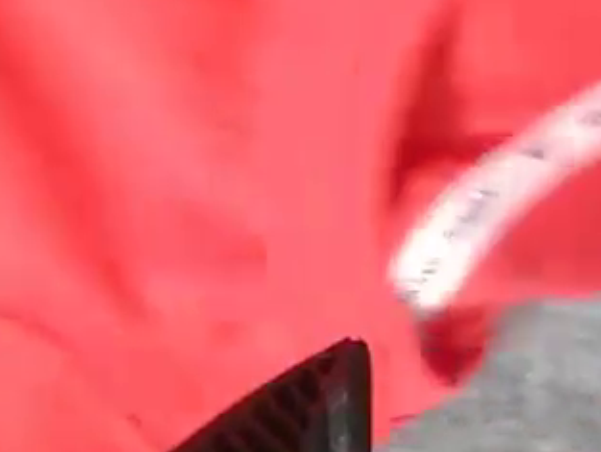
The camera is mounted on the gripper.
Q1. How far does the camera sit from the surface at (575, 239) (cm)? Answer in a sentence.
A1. The distance from the camera to the surface at (575, 239) is 16.2 centimeters.

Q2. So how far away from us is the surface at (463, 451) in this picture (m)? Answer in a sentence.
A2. From the viewpoint of this photo, the surface at (463, 451) is 0.198 meters away.

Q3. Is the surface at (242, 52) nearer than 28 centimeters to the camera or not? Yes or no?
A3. Yes.

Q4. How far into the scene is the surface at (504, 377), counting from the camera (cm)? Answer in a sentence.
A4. The camera sees the surface at (504, 377) at a depth of 18.4 centimeters.

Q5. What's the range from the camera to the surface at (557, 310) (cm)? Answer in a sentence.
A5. The surface at (557, 310) sits 17.2 centimeters from the camera.

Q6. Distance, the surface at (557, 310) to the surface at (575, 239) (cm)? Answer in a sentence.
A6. From the surface at (557, 310) to the surface at (575, 239) it is 1.7 centimeters.

